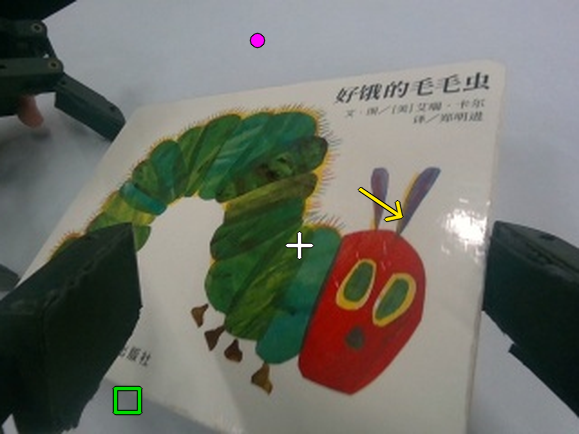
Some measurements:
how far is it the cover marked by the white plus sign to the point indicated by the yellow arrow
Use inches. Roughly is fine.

1 in.

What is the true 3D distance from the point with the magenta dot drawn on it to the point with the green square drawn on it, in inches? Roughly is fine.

8 in.

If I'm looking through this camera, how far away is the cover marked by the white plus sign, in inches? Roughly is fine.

4 in.

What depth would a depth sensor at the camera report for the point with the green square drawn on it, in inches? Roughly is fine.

6 in.

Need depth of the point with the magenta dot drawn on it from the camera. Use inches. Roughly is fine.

10 in.

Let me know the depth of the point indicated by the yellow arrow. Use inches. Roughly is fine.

4 in.

